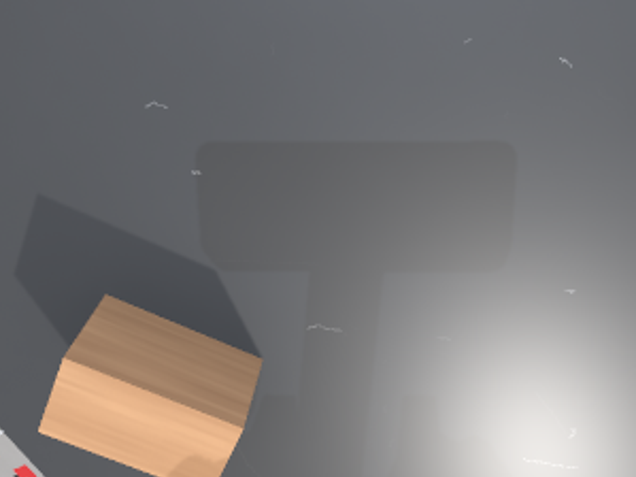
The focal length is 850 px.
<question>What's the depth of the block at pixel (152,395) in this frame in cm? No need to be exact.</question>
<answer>26</answer>
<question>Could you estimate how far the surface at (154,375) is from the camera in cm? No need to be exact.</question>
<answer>27</answer>
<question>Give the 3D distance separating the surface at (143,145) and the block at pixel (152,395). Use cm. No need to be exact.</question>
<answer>8</answer>
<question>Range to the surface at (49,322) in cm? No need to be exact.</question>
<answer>30</answer>
